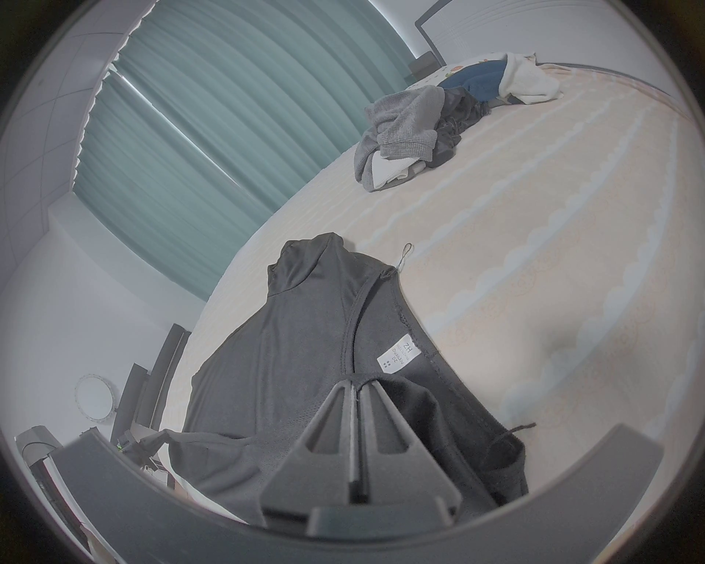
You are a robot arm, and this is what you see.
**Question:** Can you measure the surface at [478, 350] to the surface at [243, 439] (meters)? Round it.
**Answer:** 0.26 m.

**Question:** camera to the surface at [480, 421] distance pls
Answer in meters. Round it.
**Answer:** 0.08 m.

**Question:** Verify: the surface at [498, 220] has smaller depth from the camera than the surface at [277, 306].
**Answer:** Yes.

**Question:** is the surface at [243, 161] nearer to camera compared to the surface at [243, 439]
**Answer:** No.

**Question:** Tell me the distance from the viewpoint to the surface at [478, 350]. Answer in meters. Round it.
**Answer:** 0.11 m.

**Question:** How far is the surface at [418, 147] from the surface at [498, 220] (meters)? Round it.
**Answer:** 0.18 m.

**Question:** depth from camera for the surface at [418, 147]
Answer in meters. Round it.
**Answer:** 0.24 m.

